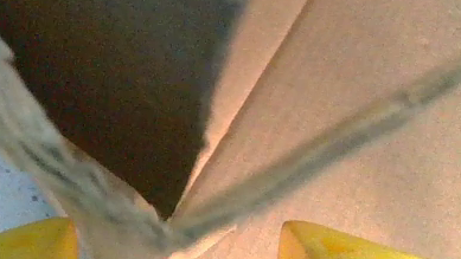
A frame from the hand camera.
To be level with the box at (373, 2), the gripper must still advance seventeen centimetres.
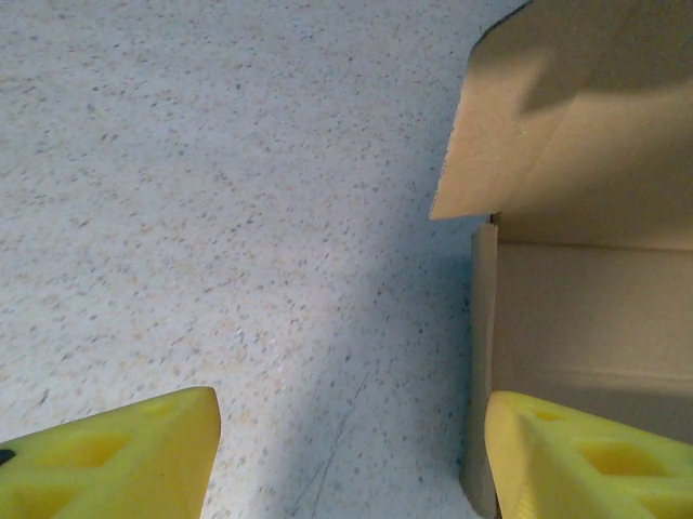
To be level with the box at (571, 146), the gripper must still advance eleven centimetres.
